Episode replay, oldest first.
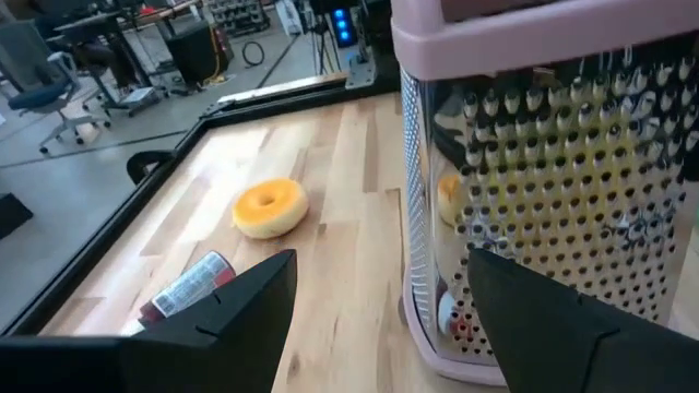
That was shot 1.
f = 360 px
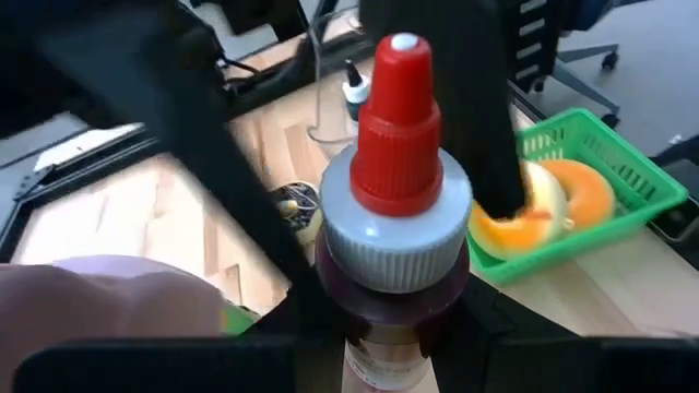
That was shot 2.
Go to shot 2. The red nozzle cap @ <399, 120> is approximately 11 millimeters in width.
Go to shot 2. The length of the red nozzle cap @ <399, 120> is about 26 millimeters.
